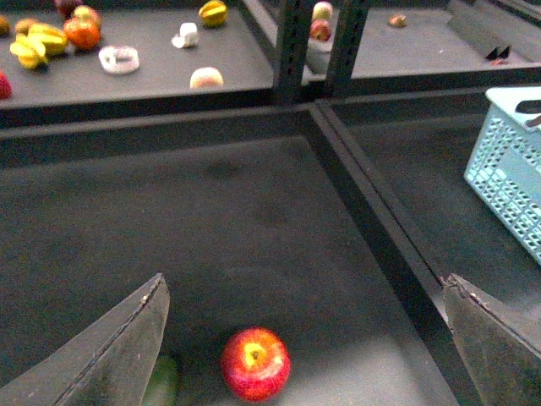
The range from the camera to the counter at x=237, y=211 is 60.3 cm.
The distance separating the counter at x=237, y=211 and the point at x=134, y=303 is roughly 52.0 cm.
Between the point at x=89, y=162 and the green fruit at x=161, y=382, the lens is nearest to the green fruit at x=161, y=382.
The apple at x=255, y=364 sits 36.8 cm from the camera.
